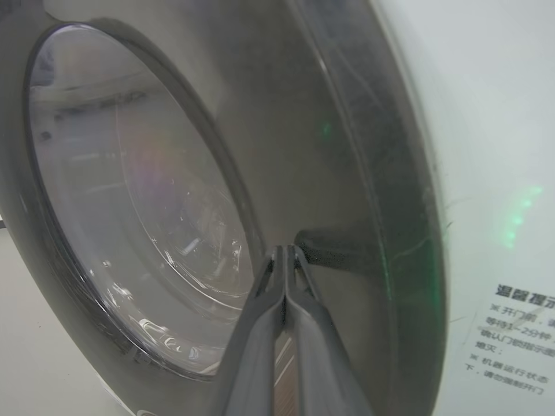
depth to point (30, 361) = 646 millimeters
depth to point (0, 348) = 675 millimeters
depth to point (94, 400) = 565 millimeters
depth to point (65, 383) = 598 millimeters
